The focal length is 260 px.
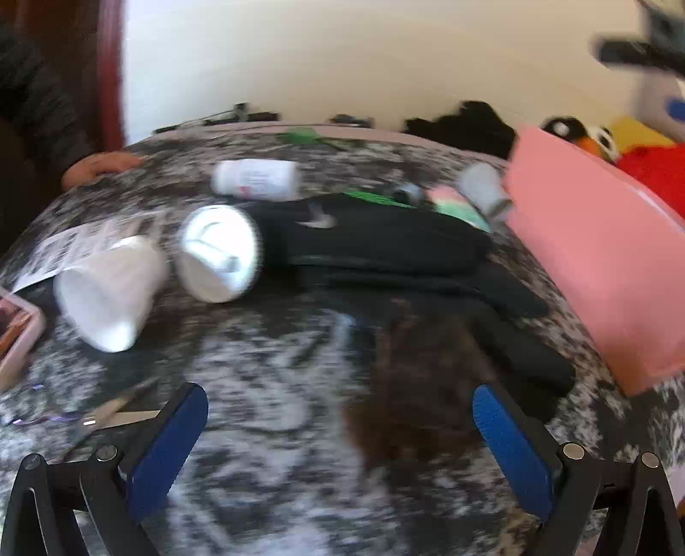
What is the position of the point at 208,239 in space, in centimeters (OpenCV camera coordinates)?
(-8.6, -3.3, 19.0)

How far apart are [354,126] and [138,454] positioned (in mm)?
762

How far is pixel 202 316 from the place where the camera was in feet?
0.61

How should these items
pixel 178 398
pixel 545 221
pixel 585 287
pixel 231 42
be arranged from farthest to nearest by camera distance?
pixel 231 42 > pixel 545 221 > pixel 585 287 > pixel 178 398

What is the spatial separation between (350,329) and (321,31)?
2.489 feet

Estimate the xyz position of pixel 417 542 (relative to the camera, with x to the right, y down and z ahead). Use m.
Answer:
(0.033, 0.112, 0.104)

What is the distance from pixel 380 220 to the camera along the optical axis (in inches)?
7.83

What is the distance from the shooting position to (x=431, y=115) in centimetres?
73.3

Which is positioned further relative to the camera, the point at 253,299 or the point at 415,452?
the point at 253,299

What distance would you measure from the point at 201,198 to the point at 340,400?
26.1 centimetres

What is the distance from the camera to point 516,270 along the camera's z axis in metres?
0.28

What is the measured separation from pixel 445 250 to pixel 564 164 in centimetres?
22.0

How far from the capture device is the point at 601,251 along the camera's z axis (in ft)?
0.72

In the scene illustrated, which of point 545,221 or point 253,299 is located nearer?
point 253,299

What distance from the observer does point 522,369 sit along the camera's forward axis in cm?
15.8

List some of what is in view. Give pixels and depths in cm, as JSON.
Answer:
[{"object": "table", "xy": [278, 377], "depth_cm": 16.5}]

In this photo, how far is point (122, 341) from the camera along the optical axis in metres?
0.15

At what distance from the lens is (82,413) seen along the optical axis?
120 millimetres
